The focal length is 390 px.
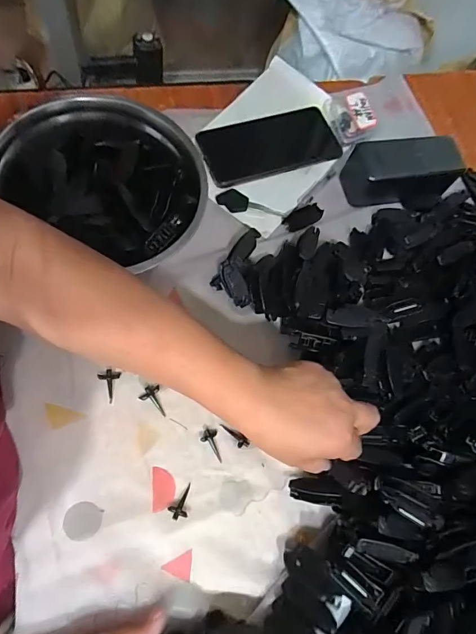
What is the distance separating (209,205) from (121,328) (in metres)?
0.235

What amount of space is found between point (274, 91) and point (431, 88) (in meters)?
0.255

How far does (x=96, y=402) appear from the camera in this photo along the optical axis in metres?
0.350

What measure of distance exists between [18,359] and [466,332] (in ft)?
1.461

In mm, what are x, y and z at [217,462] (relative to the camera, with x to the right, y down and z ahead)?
(-20, 139, 350)

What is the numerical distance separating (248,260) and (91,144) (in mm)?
192

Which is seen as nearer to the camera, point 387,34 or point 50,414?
point 50,414

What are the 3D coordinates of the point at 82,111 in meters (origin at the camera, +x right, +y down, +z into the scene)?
(-0.159, -0.204, 0.417)

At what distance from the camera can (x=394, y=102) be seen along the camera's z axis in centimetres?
54.7

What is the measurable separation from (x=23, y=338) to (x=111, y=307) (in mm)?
144

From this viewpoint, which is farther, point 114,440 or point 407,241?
point 407,241

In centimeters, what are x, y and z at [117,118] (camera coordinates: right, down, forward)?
(-12.5, -20.0, 42.4)

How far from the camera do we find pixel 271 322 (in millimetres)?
412

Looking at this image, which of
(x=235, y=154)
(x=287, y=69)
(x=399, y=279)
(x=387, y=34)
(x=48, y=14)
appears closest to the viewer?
(x=399, y=279)

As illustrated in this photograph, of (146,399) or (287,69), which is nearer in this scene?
(146,399)

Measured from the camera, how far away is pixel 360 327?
0.380m

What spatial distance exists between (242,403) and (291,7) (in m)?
1.099

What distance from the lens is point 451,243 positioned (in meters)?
0.456

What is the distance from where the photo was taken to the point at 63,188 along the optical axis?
391 millimetres

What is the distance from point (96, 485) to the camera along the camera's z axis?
32.2 centimetres

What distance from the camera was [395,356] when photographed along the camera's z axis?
0.378m

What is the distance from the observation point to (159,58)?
1095 mm

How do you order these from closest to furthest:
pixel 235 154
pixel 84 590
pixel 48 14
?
pixel 84 590 → pixel 235 154 → pixel 48 14
